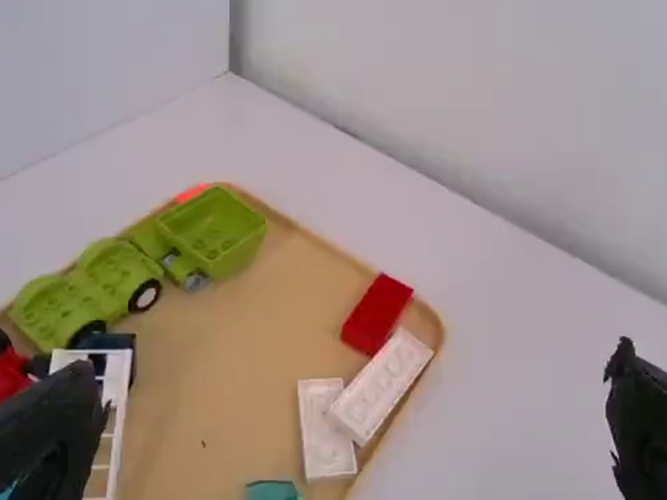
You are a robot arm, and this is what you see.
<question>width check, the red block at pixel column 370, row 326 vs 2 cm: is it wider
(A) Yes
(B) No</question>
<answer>A</answer>
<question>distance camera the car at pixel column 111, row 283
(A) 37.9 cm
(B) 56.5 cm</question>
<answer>A</answer>
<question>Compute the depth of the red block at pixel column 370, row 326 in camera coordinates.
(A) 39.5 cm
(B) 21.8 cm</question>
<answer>A</answer>
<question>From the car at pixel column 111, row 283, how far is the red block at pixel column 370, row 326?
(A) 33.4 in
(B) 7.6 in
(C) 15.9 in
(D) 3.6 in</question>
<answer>B</answer>
